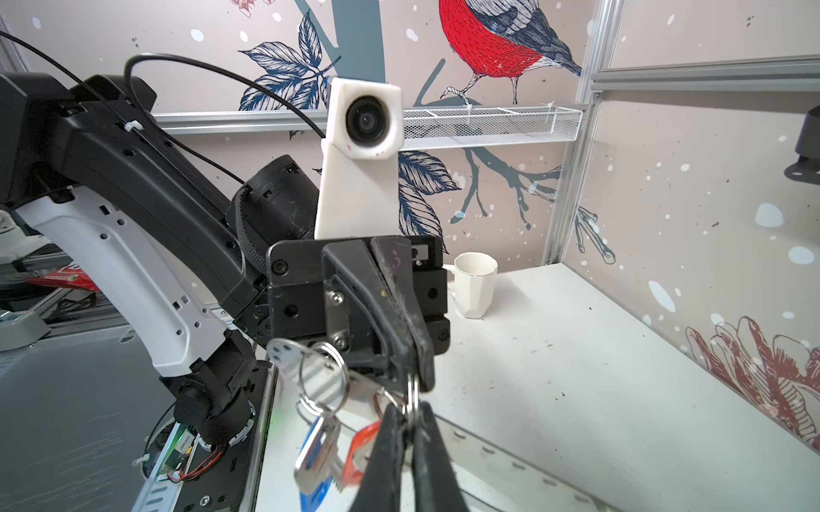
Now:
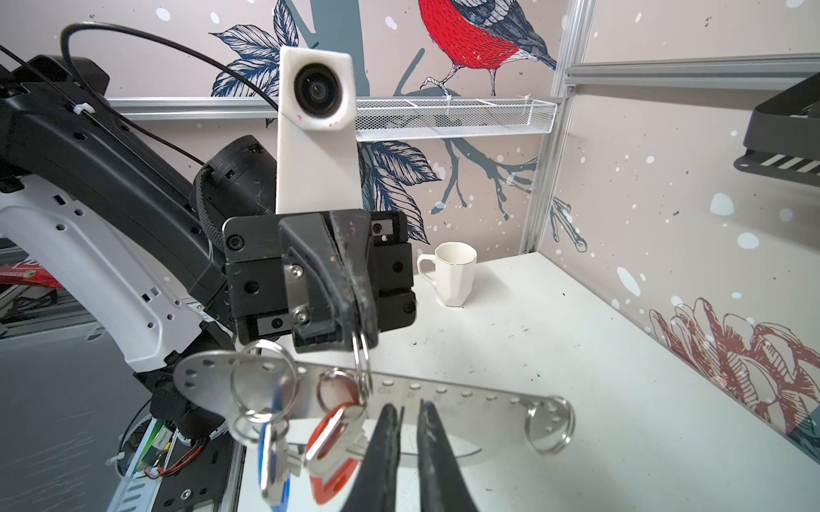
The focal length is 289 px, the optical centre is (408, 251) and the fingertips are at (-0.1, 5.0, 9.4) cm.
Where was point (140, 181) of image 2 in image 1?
[181, 196]
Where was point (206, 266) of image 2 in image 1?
[238, 280]
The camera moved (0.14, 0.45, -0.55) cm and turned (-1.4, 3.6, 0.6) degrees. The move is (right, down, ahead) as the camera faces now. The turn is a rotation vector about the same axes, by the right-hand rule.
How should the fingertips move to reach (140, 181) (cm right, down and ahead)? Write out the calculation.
Match in image 1: (181, 196)
Lens distortion: small
Without the rotation = (181, 196) rotated by (1.4, -3.6, -0.6) degrees = (148, 188)
Shift in x = 148 − 140 = 8 px, too small to triangulate
Depth ≈ 22.2 cm
Right of the camera ≈ -20.7 cm
Down from the camera ≈ -5.1 cm
From the fingertips = (right, down, depth) − fingertips = (-20.7, -5.1, 22.2) − (-0.1, 5.0, 9.4) = (-20.6, -10.1, 12.8) cm
Between the fingers? no
